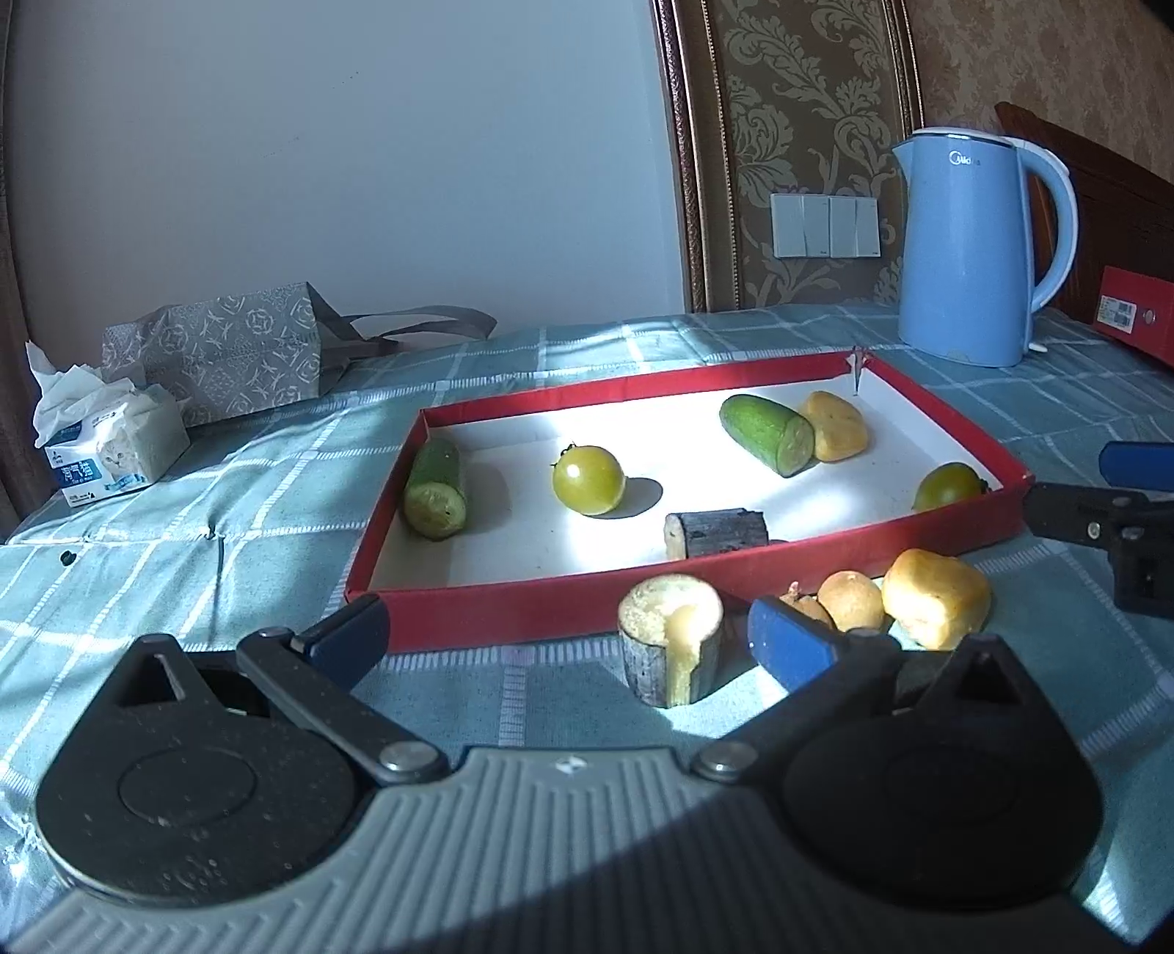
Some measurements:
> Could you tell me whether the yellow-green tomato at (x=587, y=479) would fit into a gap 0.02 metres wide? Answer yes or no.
no
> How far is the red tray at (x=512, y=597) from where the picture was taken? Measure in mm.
about 189 millimetres
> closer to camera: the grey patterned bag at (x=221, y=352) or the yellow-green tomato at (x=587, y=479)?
the yellow-green tomato
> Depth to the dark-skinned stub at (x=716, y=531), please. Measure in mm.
about 198 millimetres
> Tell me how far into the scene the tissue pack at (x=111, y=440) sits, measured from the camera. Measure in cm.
about 35.6 centimetres
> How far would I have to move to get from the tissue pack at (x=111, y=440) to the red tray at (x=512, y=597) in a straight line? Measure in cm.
about 42.4 centimetres
